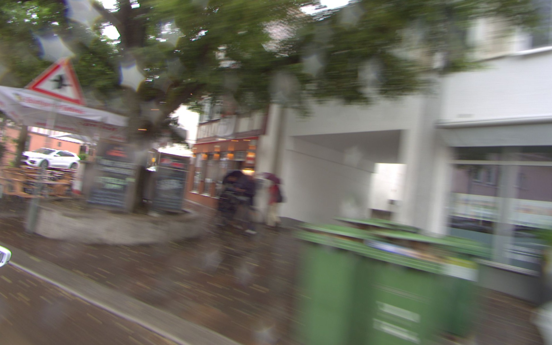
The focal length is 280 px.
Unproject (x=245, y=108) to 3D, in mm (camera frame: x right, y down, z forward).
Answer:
(-829, -1765, 7296)

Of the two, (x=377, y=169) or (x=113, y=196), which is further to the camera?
(x=377, y=169)

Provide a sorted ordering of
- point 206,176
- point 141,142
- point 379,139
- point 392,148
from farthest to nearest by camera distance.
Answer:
point 206,176 → point 392,148 → point 379,139 → point 141,142

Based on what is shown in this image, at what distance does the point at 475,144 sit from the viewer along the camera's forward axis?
18.6ft

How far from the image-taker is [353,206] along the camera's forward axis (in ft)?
40.2

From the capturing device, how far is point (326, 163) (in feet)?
36.3

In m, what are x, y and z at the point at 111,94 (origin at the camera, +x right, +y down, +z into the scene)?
(-3.98, -1.99, 6.81)

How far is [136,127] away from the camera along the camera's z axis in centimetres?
623

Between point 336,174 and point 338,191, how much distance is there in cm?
65

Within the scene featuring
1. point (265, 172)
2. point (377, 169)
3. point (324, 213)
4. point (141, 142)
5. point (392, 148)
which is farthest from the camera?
point (377, 169)

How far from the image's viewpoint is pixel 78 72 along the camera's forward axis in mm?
6704

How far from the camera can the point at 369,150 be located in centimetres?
1021

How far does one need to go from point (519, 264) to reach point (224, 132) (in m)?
10.4

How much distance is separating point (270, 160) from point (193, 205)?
5.78 metres

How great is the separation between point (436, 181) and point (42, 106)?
8.71 meters

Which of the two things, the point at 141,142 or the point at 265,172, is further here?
the point at 265,172

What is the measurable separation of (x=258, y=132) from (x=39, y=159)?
1957 centimetres

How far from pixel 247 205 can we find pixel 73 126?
538 centimetres

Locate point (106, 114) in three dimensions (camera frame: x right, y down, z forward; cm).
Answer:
(-404, -149, 671)

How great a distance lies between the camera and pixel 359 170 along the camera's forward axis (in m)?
12.4

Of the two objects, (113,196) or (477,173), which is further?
(477,173)

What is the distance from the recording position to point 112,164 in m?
5.46

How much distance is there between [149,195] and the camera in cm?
767
